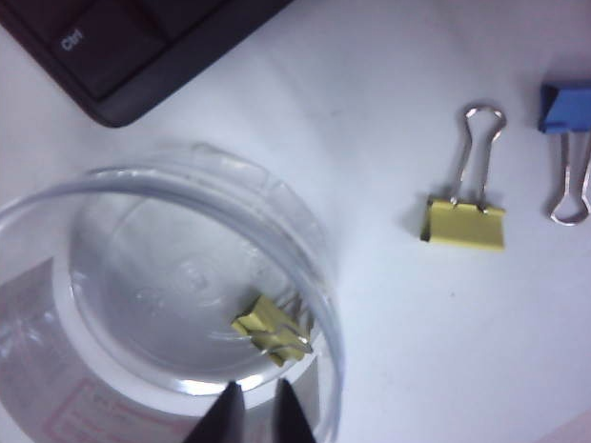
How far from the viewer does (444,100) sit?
0.145 m

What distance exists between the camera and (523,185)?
151 millimetres

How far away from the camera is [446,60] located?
14.1 cm

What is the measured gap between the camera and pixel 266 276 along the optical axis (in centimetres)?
16.3

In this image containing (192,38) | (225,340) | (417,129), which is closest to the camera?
(192,38)

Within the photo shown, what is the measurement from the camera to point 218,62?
144 mm

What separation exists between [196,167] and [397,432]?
0.437 ft

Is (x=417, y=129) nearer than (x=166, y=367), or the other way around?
(x=417, y=129)

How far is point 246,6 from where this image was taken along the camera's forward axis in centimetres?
12.5

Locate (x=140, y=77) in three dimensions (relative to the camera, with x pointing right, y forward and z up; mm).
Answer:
(-46, 130, 43)

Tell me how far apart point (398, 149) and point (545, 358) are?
0.333ft

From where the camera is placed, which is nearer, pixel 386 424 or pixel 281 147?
pixel 281 147

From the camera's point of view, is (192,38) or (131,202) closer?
(192,38)

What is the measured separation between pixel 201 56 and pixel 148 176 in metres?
0.046

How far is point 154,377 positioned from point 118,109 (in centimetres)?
10.4

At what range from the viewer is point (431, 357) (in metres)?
0.169

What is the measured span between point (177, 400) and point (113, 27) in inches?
5.36

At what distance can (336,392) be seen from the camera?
0.549 feet

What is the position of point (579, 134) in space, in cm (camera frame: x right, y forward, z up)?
(9.6, 14.5, 2.9)

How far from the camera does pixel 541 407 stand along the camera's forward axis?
6.81 inches

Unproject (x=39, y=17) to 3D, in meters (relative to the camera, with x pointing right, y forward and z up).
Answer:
(-0.071, 0.121, 0.057)

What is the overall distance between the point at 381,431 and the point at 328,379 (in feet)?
0.116

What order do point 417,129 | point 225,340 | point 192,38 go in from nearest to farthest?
point 192,38 → point 417,129 → point 225,340
